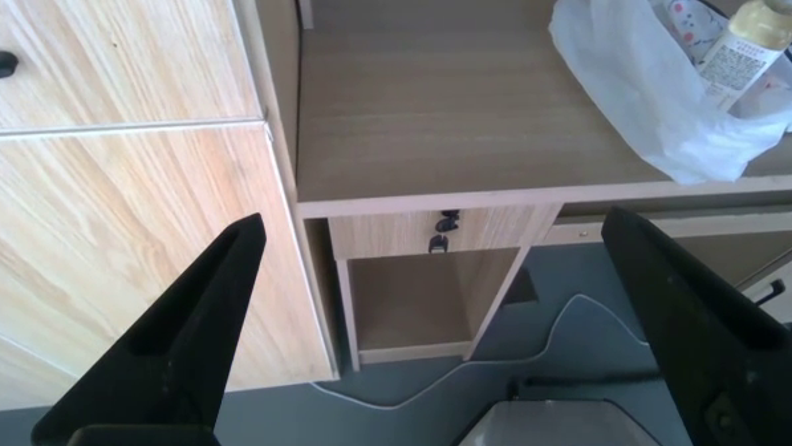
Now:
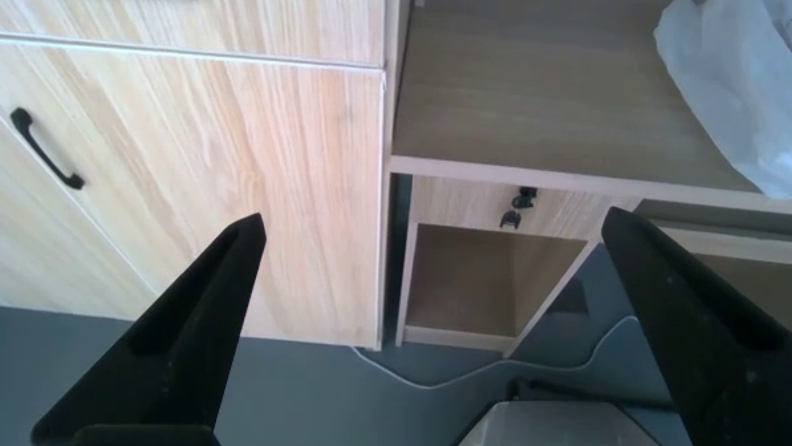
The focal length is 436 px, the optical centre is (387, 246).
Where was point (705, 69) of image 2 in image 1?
[601, 62]
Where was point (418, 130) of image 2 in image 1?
[324, 170]
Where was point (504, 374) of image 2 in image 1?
[468, 377]
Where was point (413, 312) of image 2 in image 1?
[364, 338]
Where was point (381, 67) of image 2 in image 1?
[261, 118]
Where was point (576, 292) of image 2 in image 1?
[521, 283]
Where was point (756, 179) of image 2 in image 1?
[666, 168]
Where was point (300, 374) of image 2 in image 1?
[259, 423]
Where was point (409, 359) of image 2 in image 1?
[370, 382]
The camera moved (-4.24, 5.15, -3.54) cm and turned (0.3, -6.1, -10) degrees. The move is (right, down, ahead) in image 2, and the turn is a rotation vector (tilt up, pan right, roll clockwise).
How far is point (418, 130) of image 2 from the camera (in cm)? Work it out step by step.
Match in image 1: (324, 170)
Lens distortion: small
Without the rotation = (324, 170) rotated by (-0.3, 6.1, 10) degrees = (384, 167)
Parallax in y = 167 − 130 = 37 px
Pixels from centre = 167 − 246 = -79 px
Depth = (focal length × move down − pixels from centre × move ahead) ÷ parallax = (436 × 5.15 − (-79) × (-3.54)) ÷ 37 = (2245.4 − 279.66) ÷ 37 = 1965.74 ÷ 37 = 53.1 cm
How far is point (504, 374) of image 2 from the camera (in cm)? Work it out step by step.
Match in image 1: (468, 377)
Lens distortion: small
Without the rotation = (468, 377) rotated by (-0.3, 6.1, 10) degrees = (492, 399)
Parallax in y = 399 − 374 = 25 px
Pixels from centre = 399 − 246 = 153 px
Depth = (focal length × move down − pixels from centre × move ahead) ÷ parallax = (436 × 5.15 − 153 × (-3.54)) ÷ 25 = (2245.4 − (-541.62)) ÷ 25 = 2787.02 ÷ 25 = 111.5 cm
